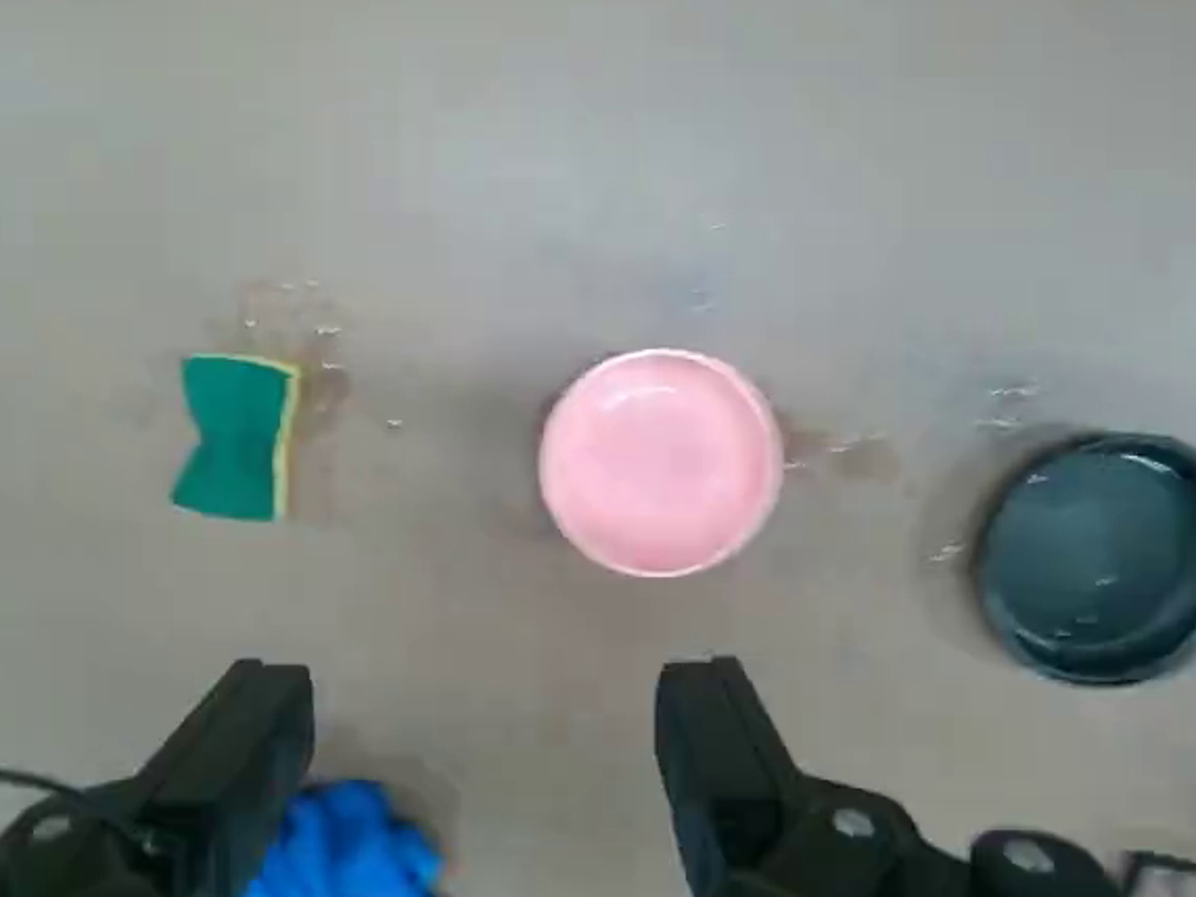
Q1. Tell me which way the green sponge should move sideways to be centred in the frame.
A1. right

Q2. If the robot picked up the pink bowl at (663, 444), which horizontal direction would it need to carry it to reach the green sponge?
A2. left

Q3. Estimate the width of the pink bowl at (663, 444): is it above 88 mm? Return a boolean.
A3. true

